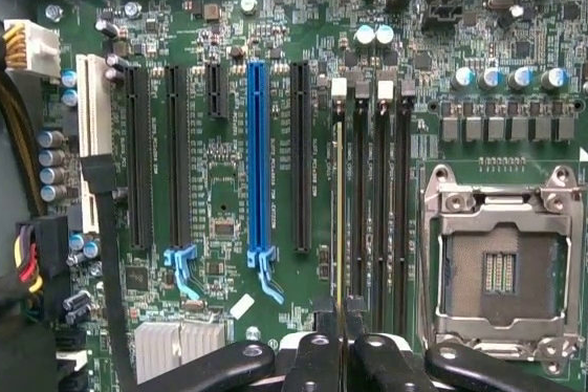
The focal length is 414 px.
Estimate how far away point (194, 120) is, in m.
0.207
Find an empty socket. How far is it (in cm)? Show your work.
Pixel: (503, 268)
Edges: (441, 267), (581, 267)
Size in the image = 581 - 441 = 140 px
True size ≈ 6.6 cm
Depth = focal length × true size / size in the image = 414 × 6.6 / 140 = 19.5 cm
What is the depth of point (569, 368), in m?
0.200
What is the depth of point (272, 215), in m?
0.207
